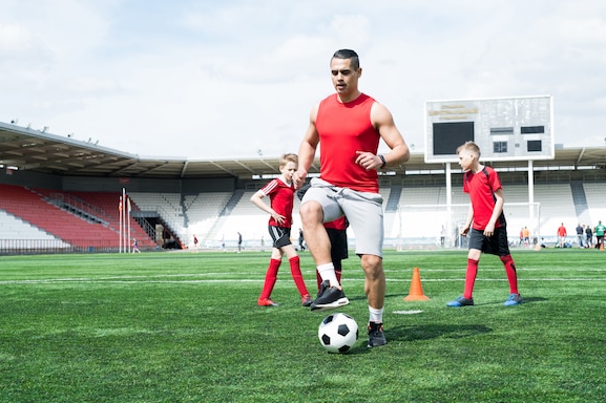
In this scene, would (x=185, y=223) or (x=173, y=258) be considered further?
(x=185, y=223)

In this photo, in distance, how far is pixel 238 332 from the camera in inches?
218

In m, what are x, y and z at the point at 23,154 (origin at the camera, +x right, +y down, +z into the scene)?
(-19.08, -3.19, 45.79)

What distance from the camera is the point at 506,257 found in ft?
25.6

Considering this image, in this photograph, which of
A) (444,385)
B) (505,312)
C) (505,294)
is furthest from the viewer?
(505,294)

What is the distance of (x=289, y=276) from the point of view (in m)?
13.4

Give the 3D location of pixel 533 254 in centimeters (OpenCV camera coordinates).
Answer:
(935, 216, 2731)

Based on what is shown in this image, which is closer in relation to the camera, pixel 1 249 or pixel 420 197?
pixel 1 249

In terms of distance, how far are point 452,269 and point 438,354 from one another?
11.4 m

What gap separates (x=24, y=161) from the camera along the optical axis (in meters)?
48.8

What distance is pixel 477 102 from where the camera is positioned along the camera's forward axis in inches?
1541

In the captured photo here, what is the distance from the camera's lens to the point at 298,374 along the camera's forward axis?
3.79 m

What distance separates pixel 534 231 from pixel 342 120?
4447 cm

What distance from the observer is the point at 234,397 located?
326 centimetres

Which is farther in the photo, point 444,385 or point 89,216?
point 89,216

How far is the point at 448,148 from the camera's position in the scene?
39.7 m

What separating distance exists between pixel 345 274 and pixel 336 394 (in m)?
10.4

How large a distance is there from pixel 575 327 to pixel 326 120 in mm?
2591

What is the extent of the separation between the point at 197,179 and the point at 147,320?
56.2 m

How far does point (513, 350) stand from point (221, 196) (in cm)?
5665

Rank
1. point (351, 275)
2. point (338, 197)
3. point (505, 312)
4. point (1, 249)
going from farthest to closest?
point (1, 249) > point (351, 275) > point (505, 312) > point (338, 197)

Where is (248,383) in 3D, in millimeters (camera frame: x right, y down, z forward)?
(-290, 968, 3560)

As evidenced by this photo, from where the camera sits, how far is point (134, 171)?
5811cm
